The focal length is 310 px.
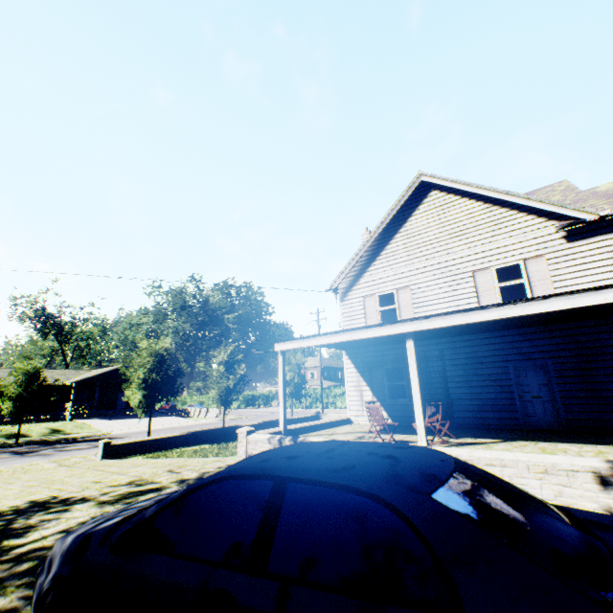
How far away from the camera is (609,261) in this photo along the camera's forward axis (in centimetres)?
1015

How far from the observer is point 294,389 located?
31.8 m

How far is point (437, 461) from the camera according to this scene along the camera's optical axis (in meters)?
2.21

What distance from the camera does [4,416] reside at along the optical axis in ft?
115

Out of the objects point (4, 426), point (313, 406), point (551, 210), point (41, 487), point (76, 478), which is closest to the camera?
point (41, 487)

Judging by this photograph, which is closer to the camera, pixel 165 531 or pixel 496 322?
pixel 165 531

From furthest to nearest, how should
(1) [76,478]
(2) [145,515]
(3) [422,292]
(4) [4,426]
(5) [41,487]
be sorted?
(4) [4,426] > (3) [422,292] > (1) [76,478] > (5) [41,487] > (2) [145,515]

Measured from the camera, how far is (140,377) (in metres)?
20.4

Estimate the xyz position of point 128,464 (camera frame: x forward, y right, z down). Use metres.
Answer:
(12.07, -7.00, 6.20)

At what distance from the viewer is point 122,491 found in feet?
23.4

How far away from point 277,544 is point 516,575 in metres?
1.24

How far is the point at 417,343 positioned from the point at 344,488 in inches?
494

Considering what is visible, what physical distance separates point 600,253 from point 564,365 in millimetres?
3962

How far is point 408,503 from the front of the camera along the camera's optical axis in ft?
5.50

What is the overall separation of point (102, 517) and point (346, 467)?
2.60 meters

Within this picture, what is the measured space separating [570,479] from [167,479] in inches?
344

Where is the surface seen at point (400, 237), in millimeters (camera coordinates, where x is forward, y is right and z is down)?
(14922, 4593, -3381)

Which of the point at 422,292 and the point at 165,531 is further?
the point at 422,292

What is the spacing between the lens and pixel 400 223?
15.1 metres

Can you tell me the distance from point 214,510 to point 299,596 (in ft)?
2.66

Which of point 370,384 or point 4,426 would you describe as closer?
point 370,384

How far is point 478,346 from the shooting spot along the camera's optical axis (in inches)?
474

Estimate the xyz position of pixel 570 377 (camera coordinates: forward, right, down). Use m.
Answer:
(10.21, 8.79, 2.38)
